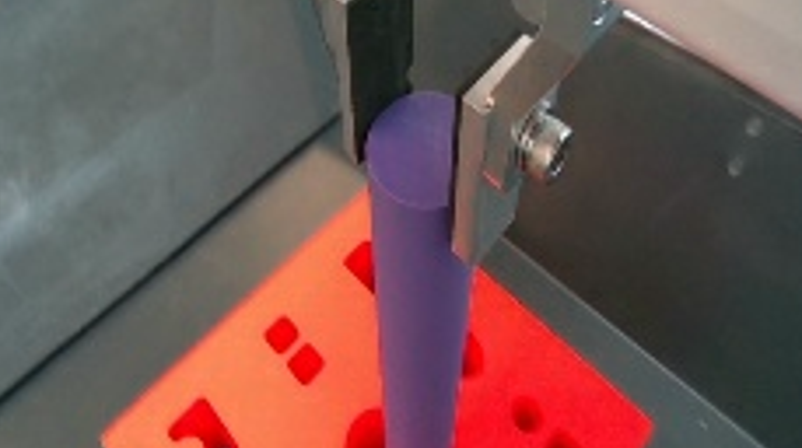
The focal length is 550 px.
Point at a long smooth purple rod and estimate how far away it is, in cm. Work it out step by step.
Location: (422, 288)
Opposite edges: (376, 291), (466, 286)
Size in pixels = √((466 - 376)² + (291 - 286)²) = 90 px
Physical size ≈ 2.9 cm
Depth = focal length × physical size / size in pixels = 550 × 2.9 / 90 = 17.7 cm
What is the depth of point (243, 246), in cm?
45.2
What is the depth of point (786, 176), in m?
0.295
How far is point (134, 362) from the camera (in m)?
0.401
